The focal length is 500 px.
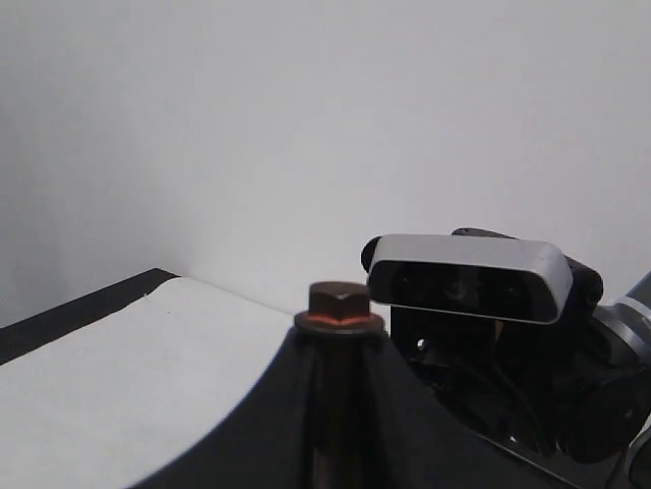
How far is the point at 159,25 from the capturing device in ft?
2.47

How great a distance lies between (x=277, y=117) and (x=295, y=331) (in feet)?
2.13

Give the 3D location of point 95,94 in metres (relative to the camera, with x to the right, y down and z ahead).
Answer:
(-0.380, -0.211, 0.833)

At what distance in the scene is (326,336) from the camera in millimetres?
101

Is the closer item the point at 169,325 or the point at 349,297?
the point at 349,297

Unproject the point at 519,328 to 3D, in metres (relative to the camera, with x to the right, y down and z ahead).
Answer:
(0.088, 0.049, 0.232)

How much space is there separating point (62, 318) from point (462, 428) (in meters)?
0.71

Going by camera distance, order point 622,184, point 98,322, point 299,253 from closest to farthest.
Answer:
point 622,184, point 98,322, point 299,253

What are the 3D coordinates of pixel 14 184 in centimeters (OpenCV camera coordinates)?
(-58.4, -7.1, 95.1)

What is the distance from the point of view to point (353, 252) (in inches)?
29.62

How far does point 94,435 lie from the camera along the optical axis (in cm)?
48.3

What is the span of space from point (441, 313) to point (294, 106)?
554mm

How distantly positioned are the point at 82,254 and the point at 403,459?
99.2 cm

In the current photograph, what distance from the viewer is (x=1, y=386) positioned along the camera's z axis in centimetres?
51.6

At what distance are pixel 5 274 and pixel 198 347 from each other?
0.59 metres

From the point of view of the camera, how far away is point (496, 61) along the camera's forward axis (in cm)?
59.6

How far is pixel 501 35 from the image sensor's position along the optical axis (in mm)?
587

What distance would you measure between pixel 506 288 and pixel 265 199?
2.044 ft

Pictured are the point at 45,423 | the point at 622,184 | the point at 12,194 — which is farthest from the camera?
the point at 12,194

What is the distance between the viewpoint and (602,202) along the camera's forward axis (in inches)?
23.52

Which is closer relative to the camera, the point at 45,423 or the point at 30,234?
the point at 45,423

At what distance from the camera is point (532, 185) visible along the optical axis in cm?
62.3
